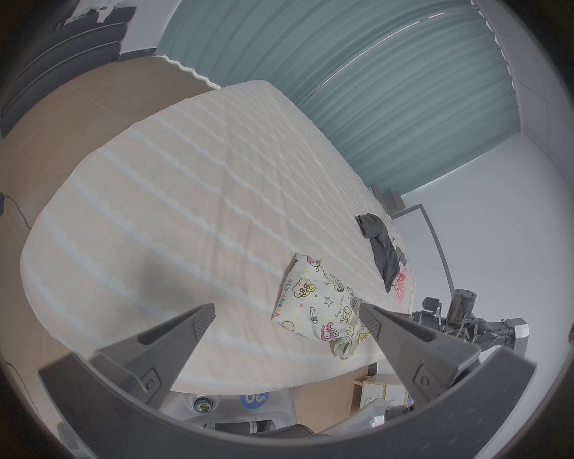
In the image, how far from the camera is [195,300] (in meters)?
0.20

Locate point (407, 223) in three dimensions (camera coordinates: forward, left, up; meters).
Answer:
(1.548, -1.434, 0.072)

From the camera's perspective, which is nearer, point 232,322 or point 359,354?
point 232,322

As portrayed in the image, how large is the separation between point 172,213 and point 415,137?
6.699ft

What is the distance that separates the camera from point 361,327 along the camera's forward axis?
39.5 centimetres

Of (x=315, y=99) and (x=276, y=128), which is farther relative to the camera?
(x=315, y=99)

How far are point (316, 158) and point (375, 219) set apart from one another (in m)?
0.53

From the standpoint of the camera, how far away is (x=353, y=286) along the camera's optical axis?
53.2cm

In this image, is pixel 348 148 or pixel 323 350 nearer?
pixel 323 350

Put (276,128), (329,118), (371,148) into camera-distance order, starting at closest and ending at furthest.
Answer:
(276,128)
(329,118)
(371,148)

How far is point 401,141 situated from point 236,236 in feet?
6.16

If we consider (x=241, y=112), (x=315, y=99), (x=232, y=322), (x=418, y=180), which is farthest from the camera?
(x=418, y=180)

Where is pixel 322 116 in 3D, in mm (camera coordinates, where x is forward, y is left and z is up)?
(1259, -346, 1089)

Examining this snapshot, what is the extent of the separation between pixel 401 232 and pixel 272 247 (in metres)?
1.83

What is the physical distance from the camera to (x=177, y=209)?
9.04 inches

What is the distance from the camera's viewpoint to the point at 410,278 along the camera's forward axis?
3.426 ft

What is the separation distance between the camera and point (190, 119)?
312 millimetres

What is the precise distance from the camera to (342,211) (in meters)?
0.71

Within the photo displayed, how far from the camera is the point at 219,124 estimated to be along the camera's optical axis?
14.89 inches

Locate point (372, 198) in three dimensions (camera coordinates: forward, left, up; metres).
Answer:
(1.369, -0.831, 0.297)

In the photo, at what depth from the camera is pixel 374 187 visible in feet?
6.00

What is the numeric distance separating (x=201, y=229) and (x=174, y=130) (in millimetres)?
258

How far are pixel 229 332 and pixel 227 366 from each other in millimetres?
59
